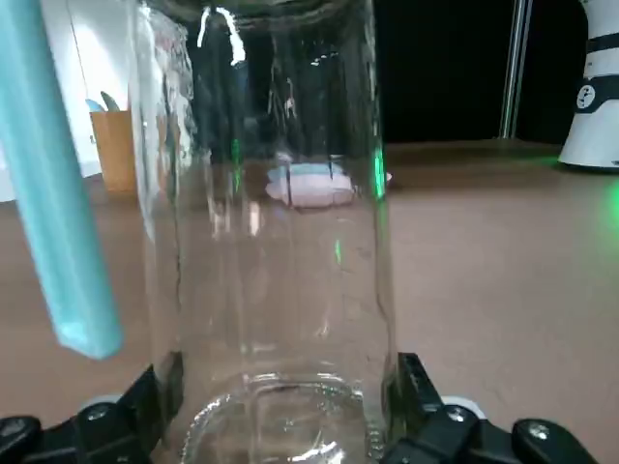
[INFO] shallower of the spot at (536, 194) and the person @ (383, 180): can't see any person
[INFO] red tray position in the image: no red tray visible
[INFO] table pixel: (503, 251)
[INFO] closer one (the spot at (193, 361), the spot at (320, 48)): spot at (193, 361)
